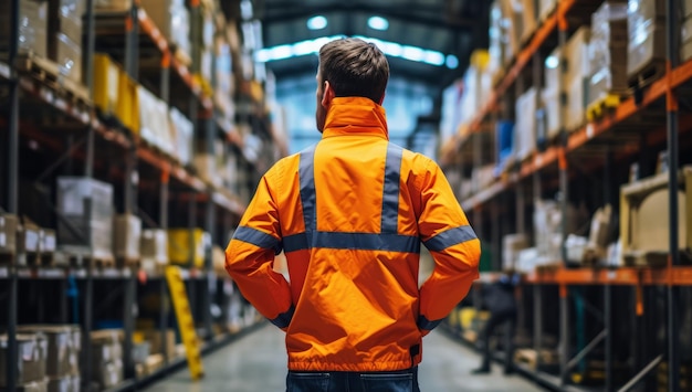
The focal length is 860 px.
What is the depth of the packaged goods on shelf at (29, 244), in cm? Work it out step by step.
Edge pixels: (30, 219), (28, 266)
Real size: about 29.0 cm
Size in the image = sqrt((30 - 28)^2 + (266 - 219)^2) = 47 px
Depth = focal length * real size / size in the image = 860 * 29.0 / 47 = 530.6 cm
